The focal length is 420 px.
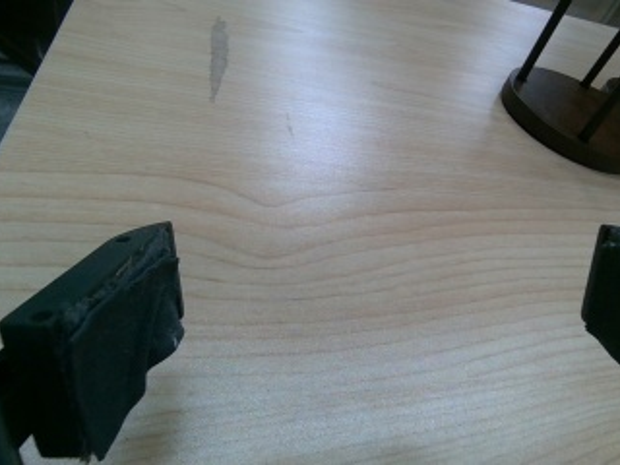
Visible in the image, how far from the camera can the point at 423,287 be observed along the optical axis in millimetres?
152

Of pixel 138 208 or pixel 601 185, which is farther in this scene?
pixel 601 185

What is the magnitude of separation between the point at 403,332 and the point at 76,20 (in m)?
0.224

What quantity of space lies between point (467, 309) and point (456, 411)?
4.0cm

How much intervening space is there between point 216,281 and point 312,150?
0.275 ft

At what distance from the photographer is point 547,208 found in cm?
20.4

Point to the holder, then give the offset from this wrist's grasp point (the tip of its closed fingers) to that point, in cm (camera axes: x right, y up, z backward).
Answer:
[572,111], offset (15.5, 8.2, -15.3)

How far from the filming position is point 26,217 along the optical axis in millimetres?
138

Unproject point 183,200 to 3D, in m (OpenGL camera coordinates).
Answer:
(-0.046, 0.012, -0.156)

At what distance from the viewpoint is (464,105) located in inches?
10.20

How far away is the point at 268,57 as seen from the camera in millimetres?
242

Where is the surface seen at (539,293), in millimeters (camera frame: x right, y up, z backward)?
(92, -25, -163)

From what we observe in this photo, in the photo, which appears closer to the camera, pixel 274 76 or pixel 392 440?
pixel 392 440

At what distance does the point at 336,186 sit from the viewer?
0.179 m

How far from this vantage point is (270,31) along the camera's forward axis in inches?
10.44

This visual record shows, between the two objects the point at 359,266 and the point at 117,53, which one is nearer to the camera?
the point at 359,266

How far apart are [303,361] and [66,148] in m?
0.118

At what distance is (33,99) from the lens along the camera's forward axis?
176mm
